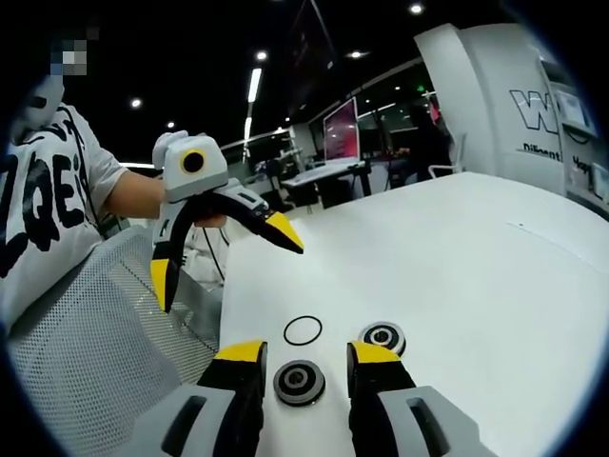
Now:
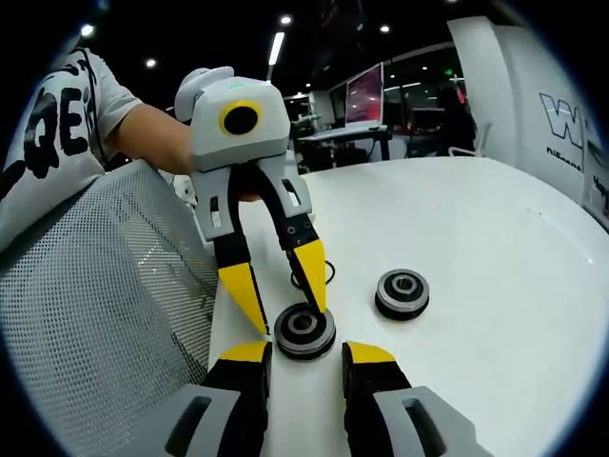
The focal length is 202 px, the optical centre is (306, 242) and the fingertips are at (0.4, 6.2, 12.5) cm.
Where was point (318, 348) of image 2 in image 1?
[310, 397]
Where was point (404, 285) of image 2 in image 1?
[381, 337]
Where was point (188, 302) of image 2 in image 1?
[194, 357]
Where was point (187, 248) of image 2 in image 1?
[186, 307]
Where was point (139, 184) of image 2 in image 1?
[136, 250]
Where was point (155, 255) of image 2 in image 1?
[159, 317]
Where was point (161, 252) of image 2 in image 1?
[164, 314]
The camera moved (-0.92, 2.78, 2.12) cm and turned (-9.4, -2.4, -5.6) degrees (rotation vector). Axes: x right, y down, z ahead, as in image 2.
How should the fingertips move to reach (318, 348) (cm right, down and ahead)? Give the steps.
Same point in image 1: (310, 397)
Lens distortion: too large to triangulate
Depth by eye: about 11.5 cm
Right of the camera: about 0.7 cm
Down from the camera: about 6.7 cm
Offset = (right, down, depth) - fingertips = (0.7, 6.7, 11.5) - (0.4, 6.2, 12.5) = (0.3, 0.5, -1.0) cm
Between the fingers? yes
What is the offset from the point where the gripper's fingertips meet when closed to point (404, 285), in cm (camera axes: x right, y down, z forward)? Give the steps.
Same point in image 1: (381, 337)
Lens distortion: large, but it mostly cancels out here
Corrected for the turn = (381, 337) rotated by (9.4, 2.4, 5.6) degrees = (378, 307)
Shift in x = 378 - 404 = -26 px
Pixels from centre = 378 - 306 = 72 px
Depth = (focal length * move right - pixels from centre * move ahead) / shift = (202 * (-0.92) - 72 * 2.12) / (-26) = (-185.84 - 152.64) / (-26) = -338.48 / (-26) = 13.0 cm
Right of the camera: about 7.0 cm
Down from the camera: about 3.1 cm
Offset = (right, down, depth) - fingertips = (7.0, 3.1, 13.0) - (0.4, 6.2, 12.5) = (6.6, -3.1, 0.5) cm
Between the fingers? no
